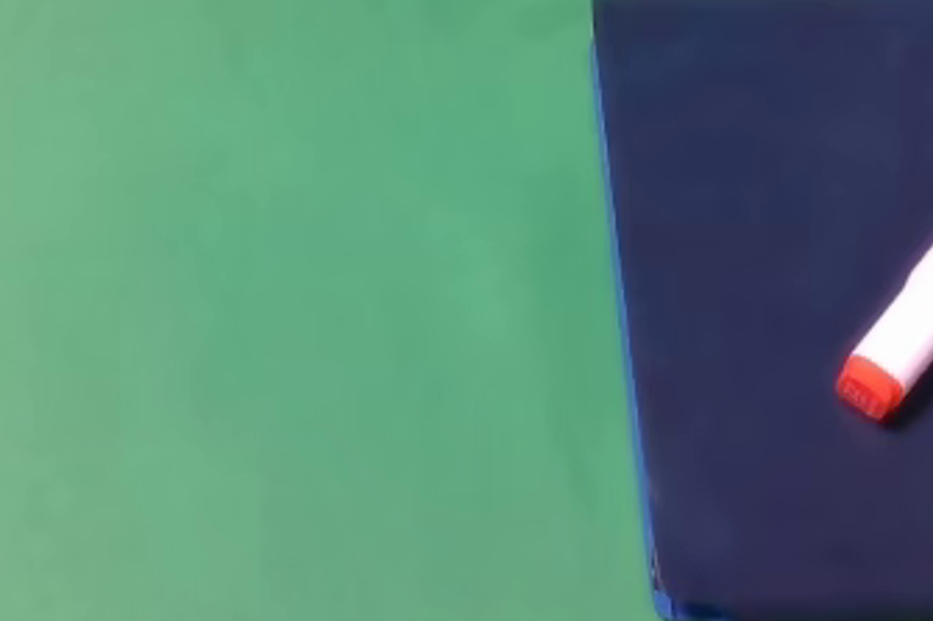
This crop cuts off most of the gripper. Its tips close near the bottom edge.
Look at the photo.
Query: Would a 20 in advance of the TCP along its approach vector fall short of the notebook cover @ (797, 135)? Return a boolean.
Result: false
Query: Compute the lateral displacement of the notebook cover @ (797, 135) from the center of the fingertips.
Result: right: 0.077 m
